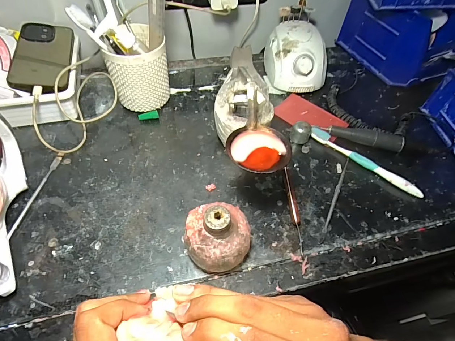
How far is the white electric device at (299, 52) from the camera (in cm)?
53.6
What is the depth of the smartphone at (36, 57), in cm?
44.6
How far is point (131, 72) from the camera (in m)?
0.42
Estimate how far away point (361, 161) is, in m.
0.42
